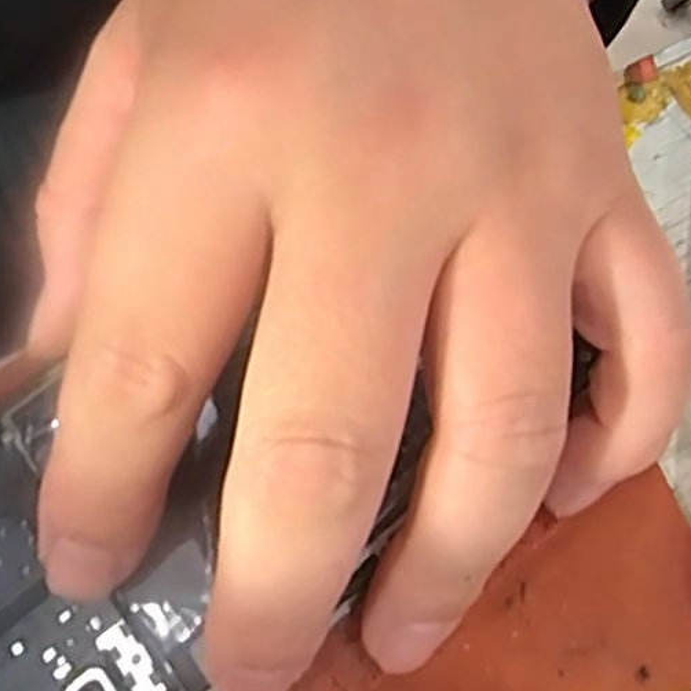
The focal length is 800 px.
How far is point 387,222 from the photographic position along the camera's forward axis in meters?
0.121

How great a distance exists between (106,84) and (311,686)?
0.385 ft

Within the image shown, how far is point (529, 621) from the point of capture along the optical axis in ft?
0.580

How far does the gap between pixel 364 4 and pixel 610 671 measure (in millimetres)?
142

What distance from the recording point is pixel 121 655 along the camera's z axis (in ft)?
0.517

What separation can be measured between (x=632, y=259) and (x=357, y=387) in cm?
5.3

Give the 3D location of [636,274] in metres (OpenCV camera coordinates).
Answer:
(0.050, -0.012, 0.130)

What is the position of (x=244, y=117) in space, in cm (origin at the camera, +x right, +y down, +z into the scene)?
(-1.4, -3.3, 11.9)

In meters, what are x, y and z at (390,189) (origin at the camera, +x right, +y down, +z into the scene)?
(0.007, -0.024, 0.121)

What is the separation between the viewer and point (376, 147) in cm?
12.0

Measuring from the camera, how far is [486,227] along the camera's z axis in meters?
0.124

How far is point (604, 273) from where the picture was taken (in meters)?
0.132

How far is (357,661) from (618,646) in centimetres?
5.7

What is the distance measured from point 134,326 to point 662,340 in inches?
3.29

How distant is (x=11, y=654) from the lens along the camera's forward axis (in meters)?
0.163

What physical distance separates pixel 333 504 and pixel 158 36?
7.7cm

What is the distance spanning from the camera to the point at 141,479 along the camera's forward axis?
142 millimetres

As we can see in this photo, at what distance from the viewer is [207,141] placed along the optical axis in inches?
4.75
